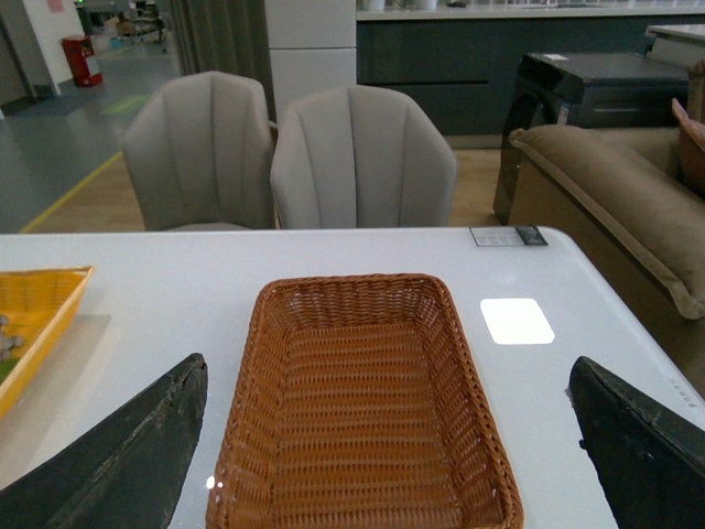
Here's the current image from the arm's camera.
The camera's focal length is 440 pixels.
Query: Does the surface at x=602, y=161 appear deeper in the image than the basket located at x=364, y=283?
Result: yes
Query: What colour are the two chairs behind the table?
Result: Light grey
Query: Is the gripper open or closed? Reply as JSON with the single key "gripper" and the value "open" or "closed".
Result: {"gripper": "open"}
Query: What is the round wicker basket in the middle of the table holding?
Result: The wicker basket is rectangular rather than round, and it is empty.
